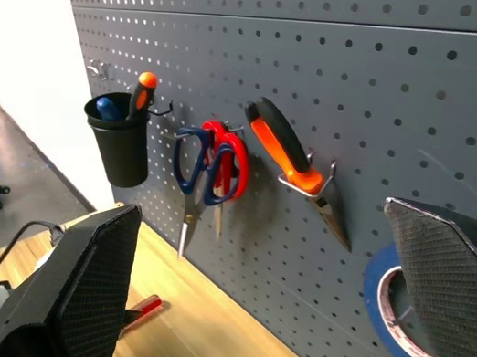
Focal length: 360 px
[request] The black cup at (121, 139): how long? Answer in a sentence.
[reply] Along its longest axis, the black cup at (121, 139) measures 12.5 cm.
